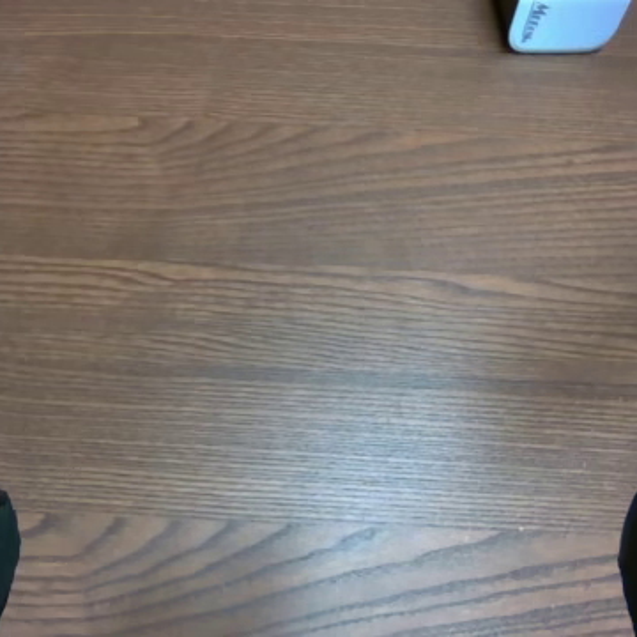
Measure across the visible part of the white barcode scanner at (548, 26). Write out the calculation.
Actual span ~ 9.0 cm
Edge pixels: (508, 26), (620, 26)
Span in the image = 620 - 508 = 112 px
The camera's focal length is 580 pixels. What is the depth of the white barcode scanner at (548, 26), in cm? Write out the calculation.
Depth = focal length * actual span / span in the image = 580 * 9.0 / 112 = 46.6 cm
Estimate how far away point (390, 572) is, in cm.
31.3
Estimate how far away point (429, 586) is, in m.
0.310
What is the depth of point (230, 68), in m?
0.456
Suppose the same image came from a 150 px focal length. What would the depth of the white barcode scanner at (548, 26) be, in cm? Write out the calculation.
Depth = focal length * actual span / span in the image = 150 * 9.0 / 112 = 12.1 cm
